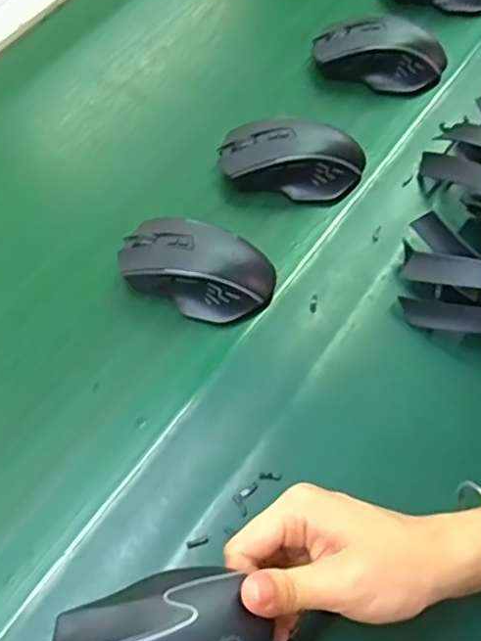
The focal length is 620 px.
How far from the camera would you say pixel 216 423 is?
420mm

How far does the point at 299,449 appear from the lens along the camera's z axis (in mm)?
407

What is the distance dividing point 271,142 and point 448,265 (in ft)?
0.56

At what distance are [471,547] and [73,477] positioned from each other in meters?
0.24

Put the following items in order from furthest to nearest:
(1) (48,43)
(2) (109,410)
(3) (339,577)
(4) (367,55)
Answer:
(1) (48,43) > (4) (367,55) > (2) (109,410) > (3) (339,577)

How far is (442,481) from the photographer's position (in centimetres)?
39.5

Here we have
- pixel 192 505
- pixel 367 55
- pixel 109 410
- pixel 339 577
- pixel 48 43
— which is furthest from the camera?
pixel 48 43

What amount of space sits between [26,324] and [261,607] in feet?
0.92

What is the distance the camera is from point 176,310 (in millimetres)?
466

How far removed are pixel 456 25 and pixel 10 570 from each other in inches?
25.52

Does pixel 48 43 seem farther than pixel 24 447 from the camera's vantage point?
Yes

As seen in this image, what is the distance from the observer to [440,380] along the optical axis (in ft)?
1.43

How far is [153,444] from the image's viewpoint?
412mm

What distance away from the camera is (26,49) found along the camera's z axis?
2.048 ft

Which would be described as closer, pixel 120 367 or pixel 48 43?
pixel 120 367

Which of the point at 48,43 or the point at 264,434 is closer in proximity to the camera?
the point at 264,434

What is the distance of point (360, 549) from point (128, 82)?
48.2 cm

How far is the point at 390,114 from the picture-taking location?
0.59 meters

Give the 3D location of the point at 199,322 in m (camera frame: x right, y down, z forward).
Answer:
(-0.032, 0.002, 0.466)

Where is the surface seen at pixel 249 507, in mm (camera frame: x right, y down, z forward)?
(5, 117, 388)

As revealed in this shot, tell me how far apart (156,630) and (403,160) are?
415mm

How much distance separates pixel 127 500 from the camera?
38.7 centimetres

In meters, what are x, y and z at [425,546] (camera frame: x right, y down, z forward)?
(0.088, 0.110, 0.309)
